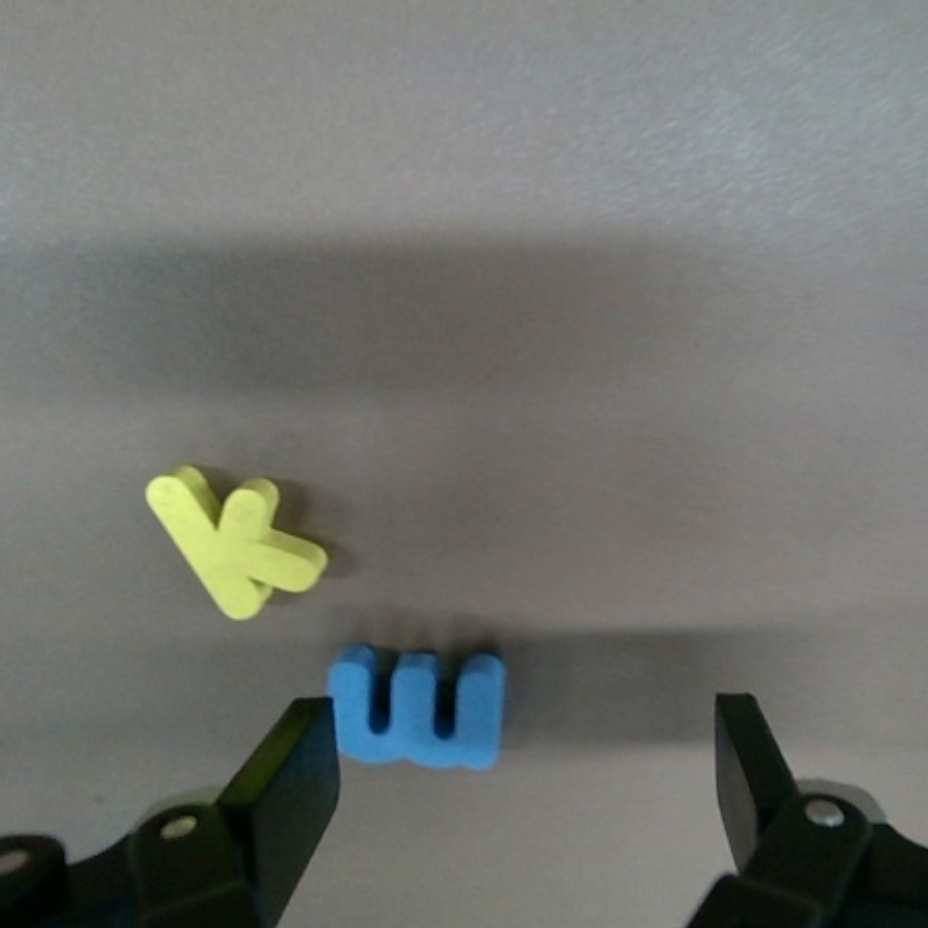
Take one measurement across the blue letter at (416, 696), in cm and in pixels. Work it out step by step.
Real size ≈ 2.4 cm
Edge pixels: (413, 763), (419, 653)
Apparent size = √((419 − 413)² + (763 − 653)²) = 110 px
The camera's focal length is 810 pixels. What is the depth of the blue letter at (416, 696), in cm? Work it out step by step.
Depth = focal length × real size / apparent size = 810 × 2.4 / 110 = 17.7 cm
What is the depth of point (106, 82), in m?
0.14
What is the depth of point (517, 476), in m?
0.16
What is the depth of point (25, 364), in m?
0.16
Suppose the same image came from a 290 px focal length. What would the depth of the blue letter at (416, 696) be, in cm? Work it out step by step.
Depth = focal length × real size / apparent size = 290 × 2.4 / 110 = 6.3 cm
